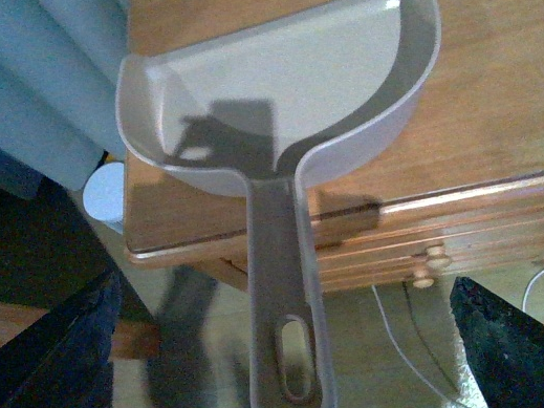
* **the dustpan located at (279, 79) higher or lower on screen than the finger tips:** higher
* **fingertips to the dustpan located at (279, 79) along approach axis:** 24 centimetres
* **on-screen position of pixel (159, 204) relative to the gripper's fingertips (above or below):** above
